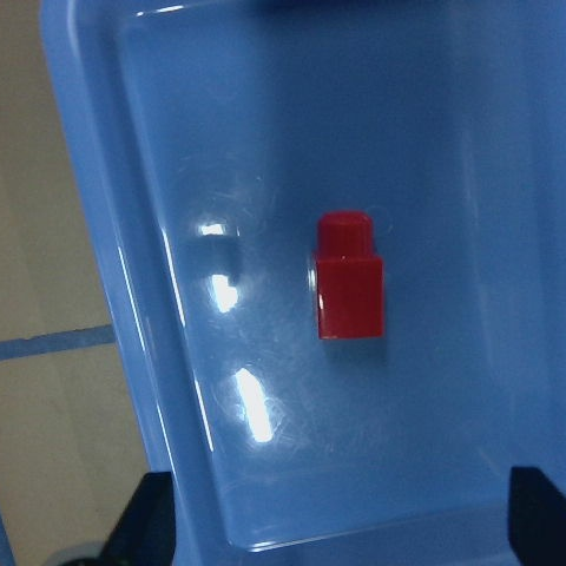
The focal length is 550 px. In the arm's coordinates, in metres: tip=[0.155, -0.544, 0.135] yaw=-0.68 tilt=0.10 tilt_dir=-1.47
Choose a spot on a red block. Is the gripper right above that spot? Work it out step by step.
Red block: pixel (348, 265)
Spot straight below the gripper: (304, 350)
Offset right in the picture ≈ 0.019 m
Offset up in the picture ≈ 0.049 m
Picture right, in the arm's axes = (cos(yaw), sin(yaw)) = (cos(-0.68), sin(-0.68)) = (0.778, -0.629)
Picture up, in the arm's axes = (-sin(yaw), cos(yaw)) = (0.629, 0.778)
Move = offset right × picture right + offset up × picture up = 0.019 × (0.778, -0.629) + 0.049 × (0.629, 0.778) = (0.046, 0.026) m
Goal = tip + move = (0.155, -0.544) + (0.046, 0.026) = (0.201, -0.518) m
Length of the move = √(0.046² + 0.026²) = 0.053 m
Lined up (within 0.02 m)? 0.053 ≥ 0.02, so no
